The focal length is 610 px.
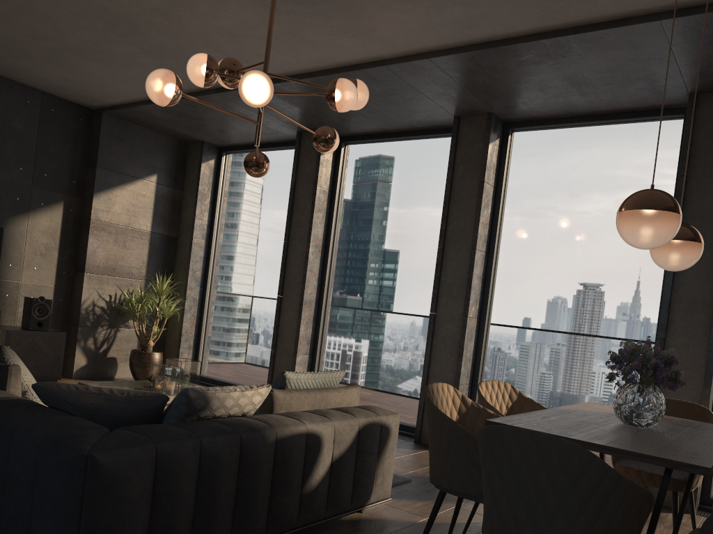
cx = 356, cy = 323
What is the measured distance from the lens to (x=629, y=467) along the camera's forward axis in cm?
339

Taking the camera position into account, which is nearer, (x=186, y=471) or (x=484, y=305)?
(x=186, y=471)

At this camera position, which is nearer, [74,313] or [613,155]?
[613,155]

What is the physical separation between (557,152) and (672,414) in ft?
8.58

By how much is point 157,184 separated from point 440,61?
4.32 m

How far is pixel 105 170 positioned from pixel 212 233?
1.45 meters

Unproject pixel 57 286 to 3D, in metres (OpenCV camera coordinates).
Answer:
(-3.33, -0.41, 6.85)

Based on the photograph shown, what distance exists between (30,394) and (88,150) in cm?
474

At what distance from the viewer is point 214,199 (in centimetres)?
781

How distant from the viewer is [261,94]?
3261mm

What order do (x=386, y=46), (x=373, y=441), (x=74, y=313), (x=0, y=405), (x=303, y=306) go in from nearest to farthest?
(x=0, y=405) → (x=373, y=441) → (x=386, y=46) → (x=303, y=306) → (x=74, y=313)

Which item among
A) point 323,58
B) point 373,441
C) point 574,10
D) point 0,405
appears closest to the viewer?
point 0,405

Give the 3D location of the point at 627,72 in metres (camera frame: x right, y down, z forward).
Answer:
(1.88, -1.74, 4.27)

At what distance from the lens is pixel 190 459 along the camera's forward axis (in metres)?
2.31

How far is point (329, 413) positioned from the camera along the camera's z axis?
10.3 feet

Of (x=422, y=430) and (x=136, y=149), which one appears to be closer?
(x=422, y=430)

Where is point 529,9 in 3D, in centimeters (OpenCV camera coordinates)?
(104, -189, 369)

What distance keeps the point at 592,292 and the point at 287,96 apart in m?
3.20

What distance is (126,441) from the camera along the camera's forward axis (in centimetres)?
214

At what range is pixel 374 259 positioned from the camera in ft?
20.9

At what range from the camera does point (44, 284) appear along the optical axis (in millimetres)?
6738

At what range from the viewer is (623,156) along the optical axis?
5.01 m

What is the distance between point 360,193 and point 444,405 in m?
4.01
